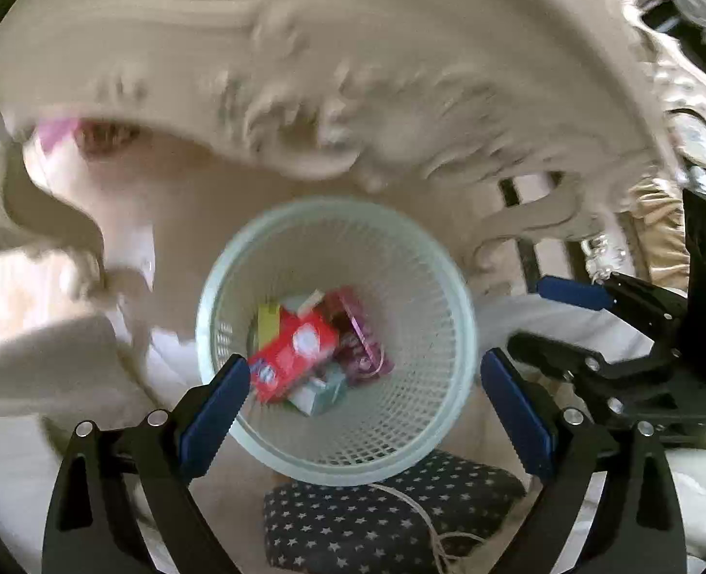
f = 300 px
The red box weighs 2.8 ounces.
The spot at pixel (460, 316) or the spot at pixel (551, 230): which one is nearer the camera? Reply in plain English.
In the comparison between the spot at pixel (460, 316) and the spot at pixel (551, 230), the closer to the camera is the spot at pixel (460, 316).

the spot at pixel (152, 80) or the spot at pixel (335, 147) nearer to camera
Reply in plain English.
The nearer to the camera, of the spot at pixel (152, 80) and the spot at pixel (335, 147), is the spot at pixel (152, 80).

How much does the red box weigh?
2.8 ounces

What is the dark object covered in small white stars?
It is a dark fabric item with a star print and a pale cord.

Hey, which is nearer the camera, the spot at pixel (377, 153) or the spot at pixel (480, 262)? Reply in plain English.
Of the two, the spot at pixel (377, 153) and the spot at pixel (480, 262), the one nearest the camera is the spot at pixel (377, 153).

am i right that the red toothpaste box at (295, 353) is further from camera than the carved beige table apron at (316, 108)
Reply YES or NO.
YES

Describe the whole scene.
A round, pale perforated basket holding a few small colourful packages sits on a light floor beneath a carved beige piece of furniture. A dark star-patterned fabric item lies beside it, with pale cloth to the sides. Black gripper fingers with blue pads reach in from the edges.

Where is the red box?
The red box is in the round, pale plastic basket with other small packages.

